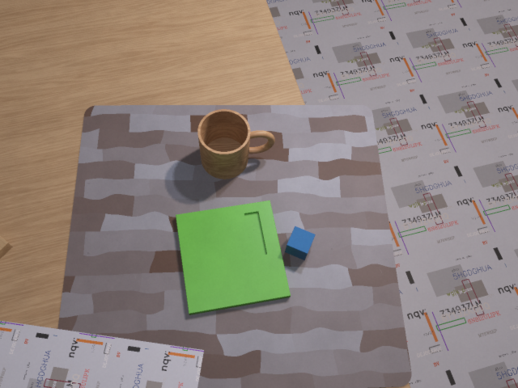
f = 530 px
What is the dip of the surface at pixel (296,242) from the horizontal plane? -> Roughly 1 degree
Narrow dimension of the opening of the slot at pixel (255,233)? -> Roughly 2.1 centimetres
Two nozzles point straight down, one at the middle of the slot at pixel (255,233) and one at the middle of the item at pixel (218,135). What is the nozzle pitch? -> Roughly 13.3 centimetres
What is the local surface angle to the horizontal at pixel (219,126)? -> Roughly 89 degrees
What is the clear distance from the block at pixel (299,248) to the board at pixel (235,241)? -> Roughly 0.6 centimetres
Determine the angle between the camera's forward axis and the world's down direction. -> Roughly 25 degrees
